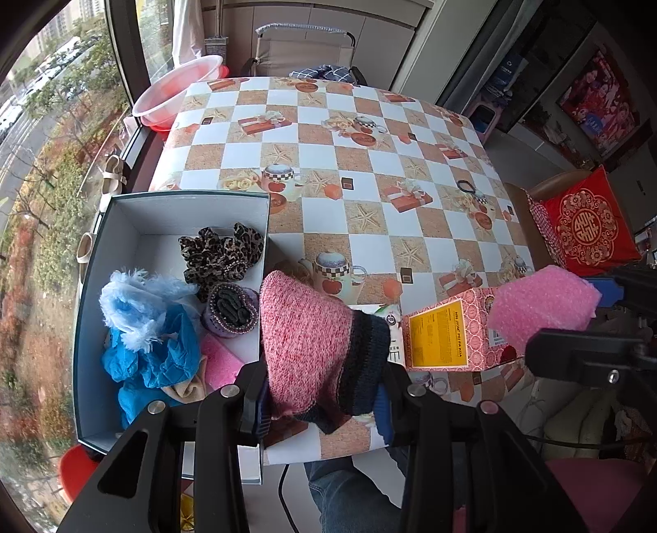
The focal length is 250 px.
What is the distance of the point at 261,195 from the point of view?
0.810 feet

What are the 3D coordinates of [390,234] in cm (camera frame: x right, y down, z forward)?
(10.5, -7.0, 37.5)

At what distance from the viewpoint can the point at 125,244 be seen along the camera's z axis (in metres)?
0.257

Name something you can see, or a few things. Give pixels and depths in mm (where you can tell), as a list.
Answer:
- red embroidered cushion [585, 224]
- open box [99, 254]
- pink knit sock [312, 345]: 84 mm

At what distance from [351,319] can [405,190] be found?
39.1cm

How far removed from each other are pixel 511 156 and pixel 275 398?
2.509m

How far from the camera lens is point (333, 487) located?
345 millimetres

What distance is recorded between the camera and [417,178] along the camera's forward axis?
429 millimetres

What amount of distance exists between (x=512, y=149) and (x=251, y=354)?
8.665 ft

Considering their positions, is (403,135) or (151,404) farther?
(403,135)

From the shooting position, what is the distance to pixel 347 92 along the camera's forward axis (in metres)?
0.472

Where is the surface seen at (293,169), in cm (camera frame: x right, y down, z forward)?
(-4.7, -18.1, 38.2)

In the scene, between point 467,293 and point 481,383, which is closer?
point 467,293

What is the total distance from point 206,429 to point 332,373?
0.046 m

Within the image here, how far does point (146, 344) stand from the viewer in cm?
17.1

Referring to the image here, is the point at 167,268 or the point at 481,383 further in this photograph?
the point at 481,383

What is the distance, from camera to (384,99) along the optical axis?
1.609 ft

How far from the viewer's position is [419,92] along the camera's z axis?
1123 millimetres
